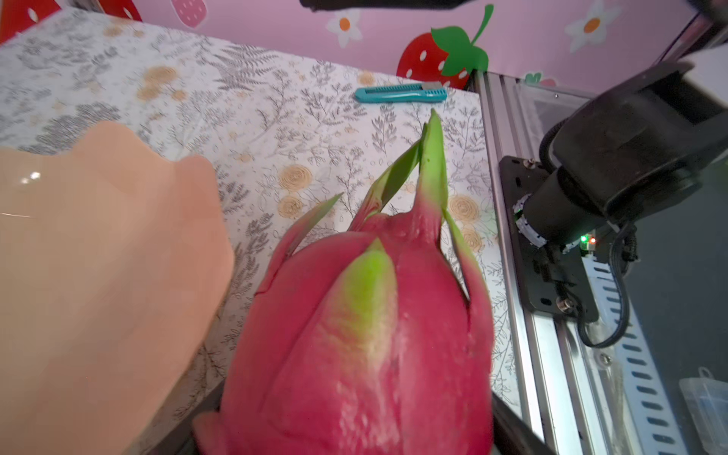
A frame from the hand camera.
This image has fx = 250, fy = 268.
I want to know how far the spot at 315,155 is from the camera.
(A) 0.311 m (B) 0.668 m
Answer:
A
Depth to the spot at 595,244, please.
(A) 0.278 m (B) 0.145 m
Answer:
A
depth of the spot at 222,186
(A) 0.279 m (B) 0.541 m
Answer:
A
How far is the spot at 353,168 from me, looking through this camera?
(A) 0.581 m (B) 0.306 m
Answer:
B
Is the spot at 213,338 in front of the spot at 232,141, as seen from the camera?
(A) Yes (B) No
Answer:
A
